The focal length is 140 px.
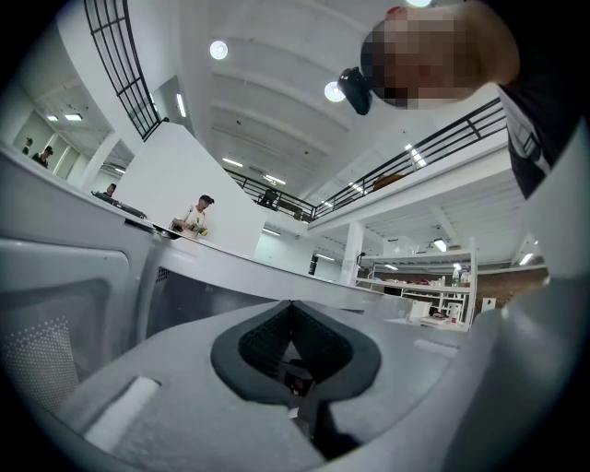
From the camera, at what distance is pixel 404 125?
3.435 m

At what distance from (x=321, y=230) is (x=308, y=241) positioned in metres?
2.272

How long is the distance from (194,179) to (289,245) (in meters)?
4.613

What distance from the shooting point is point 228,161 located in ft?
24.342

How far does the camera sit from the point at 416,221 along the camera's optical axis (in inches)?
111.14

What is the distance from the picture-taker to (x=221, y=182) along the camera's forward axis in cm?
299.5

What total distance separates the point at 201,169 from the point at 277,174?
5649 millimetres

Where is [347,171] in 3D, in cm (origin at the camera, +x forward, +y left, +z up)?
(630.1, -265.2, 319.8)

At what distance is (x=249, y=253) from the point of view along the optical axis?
302.8 centimetres

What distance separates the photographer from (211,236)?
2756 millimetres

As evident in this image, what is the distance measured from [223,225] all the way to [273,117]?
4.997 meters

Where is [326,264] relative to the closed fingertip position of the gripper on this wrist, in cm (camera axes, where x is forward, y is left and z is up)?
(652.6, -161.7, -136.1)

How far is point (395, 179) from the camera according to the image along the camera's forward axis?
2.569 metres

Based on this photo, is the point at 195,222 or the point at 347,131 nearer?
the point at 195,222

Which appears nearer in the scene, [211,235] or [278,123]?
[211,235]

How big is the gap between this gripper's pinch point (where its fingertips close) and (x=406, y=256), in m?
2.404

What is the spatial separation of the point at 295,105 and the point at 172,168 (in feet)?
15.223

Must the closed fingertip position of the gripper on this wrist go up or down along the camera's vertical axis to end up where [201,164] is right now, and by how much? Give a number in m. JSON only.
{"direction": "up", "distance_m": 1.798}

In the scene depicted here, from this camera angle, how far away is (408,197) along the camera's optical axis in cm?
189.7

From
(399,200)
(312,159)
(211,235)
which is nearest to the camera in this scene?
(399,200)

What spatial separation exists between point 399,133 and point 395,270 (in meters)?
6.538

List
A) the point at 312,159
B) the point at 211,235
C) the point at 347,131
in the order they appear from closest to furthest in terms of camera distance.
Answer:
the point at 211,235
the point at 347,131
the point at 312,159

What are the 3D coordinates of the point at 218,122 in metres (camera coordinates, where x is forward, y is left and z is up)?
(5.003, 3.505, 5.332)

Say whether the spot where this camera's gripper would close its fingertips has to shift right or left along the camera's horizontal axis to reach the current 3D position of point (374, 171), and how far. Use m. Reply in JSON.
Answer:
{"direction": "right", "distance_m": 2.066}

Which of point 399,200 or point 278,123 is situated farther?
point 278,123

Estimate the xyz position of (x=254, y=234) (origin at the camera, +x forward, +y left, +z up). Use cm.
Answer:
(314.8, 89.4, 1.6)

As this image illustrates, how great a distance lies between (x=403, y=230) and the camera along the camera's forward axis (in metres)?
3.400
